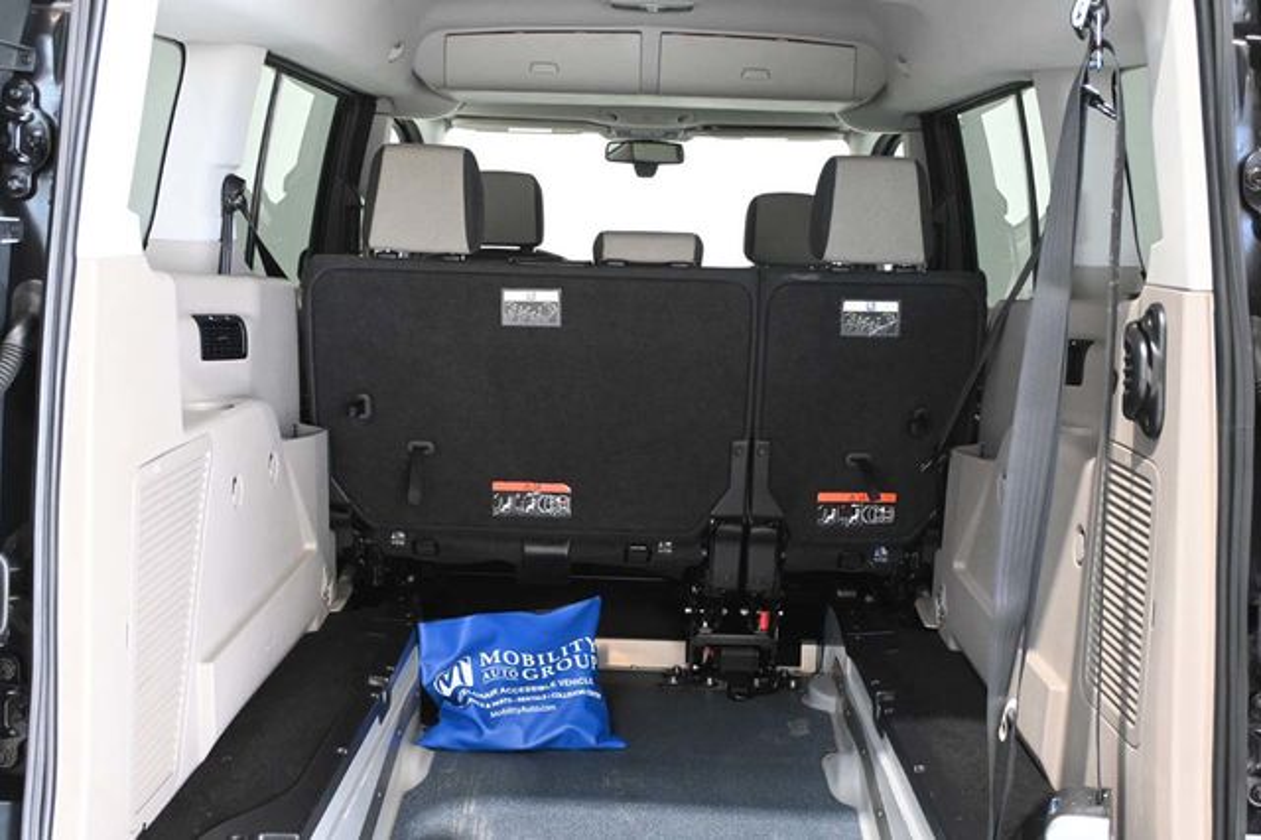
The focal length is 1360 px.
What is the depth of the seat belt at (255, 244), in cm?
230.0
